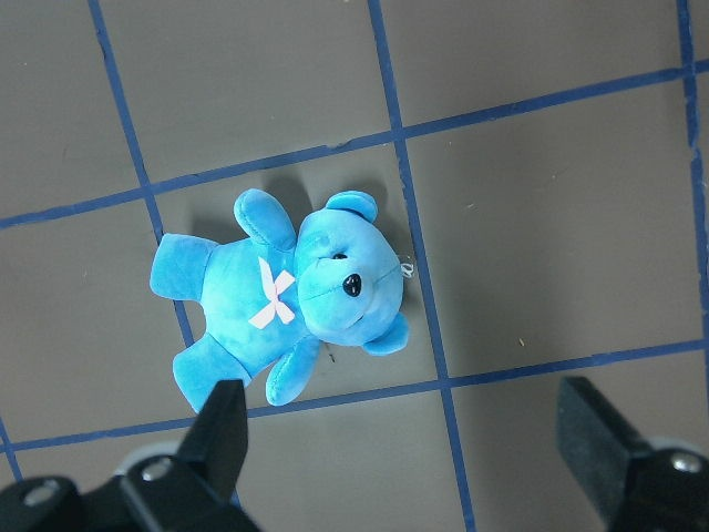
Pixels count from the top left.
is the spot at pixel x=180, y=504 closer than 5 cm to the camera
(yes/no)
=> no
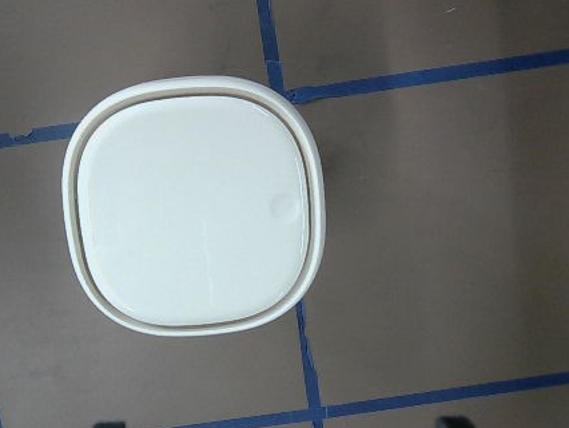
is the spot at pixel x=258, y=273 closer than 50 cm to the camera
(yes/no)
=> yes
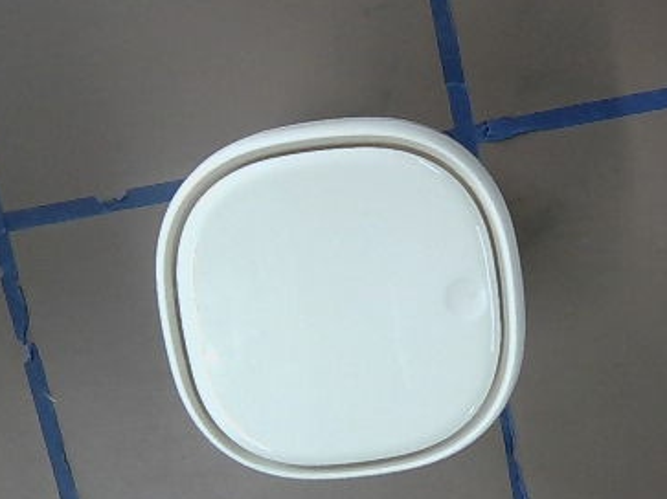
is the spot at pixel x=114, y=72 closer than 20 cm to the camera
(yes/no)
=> no
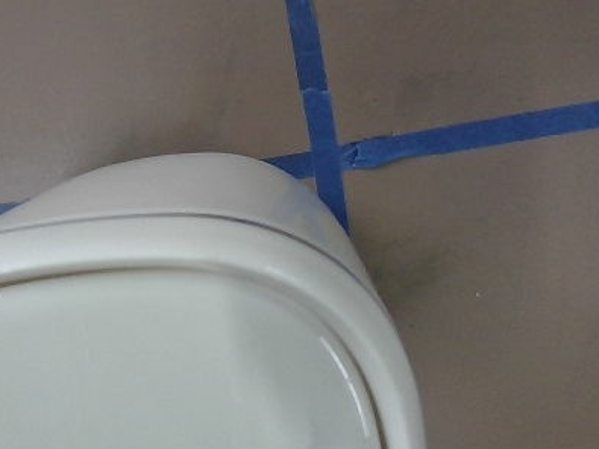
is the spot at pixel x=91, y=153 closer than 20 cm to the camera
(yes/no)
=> no
